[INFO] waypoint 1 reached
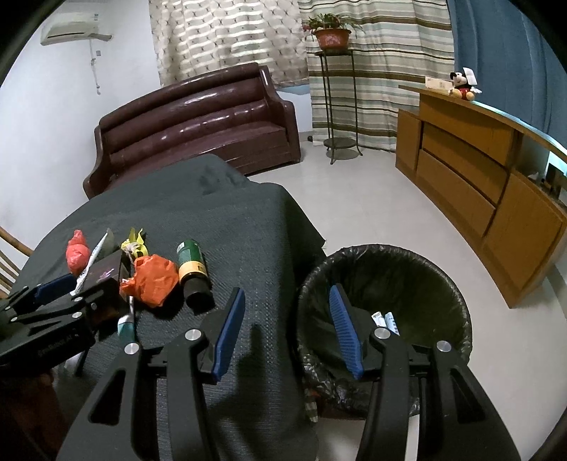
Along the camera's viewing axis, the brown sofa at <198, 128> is 1639 millimetres out.
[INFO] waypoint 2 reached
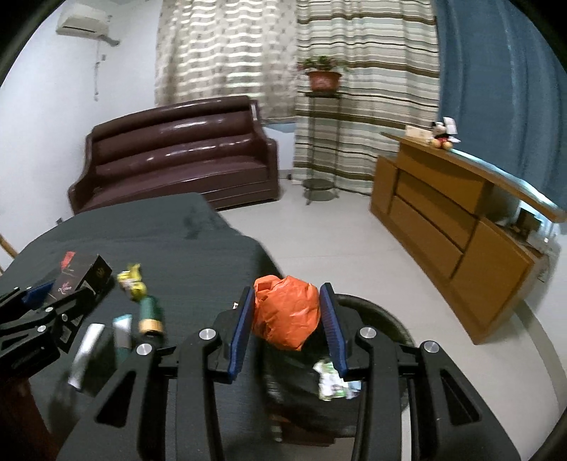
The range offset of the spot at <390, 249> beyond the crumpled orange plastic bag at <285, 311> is 1159 millimetres.
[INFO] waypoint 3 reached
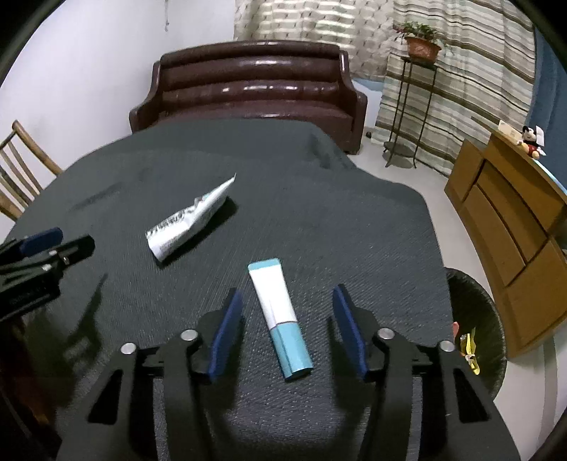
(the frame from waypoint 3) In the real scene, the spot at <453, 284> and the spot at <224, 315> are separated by 353 millimetres, point to point.
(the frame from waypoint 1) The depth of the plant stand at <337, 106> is 1641 millimetres.
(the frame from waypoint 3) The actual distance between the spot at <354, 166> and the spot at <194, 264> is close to 337 millimetres.
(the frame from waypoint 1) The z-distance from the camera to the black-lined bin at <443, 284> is 247 millimetres.
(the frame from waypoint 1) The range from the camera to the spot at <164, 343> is 125 millimetres.
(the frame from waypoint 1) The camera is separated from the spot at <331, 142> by 1640 millimetres.
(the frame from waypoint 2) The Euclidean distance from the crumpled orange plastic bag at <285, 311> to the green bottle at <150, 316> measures 156 millimetres.
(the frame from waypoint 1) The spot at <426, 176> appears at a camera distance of 1096 millimetres.
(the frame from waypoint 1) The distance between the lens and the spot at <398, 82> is 1228 millimetres.
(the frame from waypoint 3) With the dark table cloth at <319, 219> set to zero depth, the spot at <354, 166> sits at 187 millimetres.
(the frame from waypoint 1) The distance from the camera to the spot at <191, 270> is 146 millimetres.
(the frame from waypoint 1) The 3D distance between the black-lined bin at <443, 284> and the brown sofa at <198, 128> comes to 2013 millimetres.
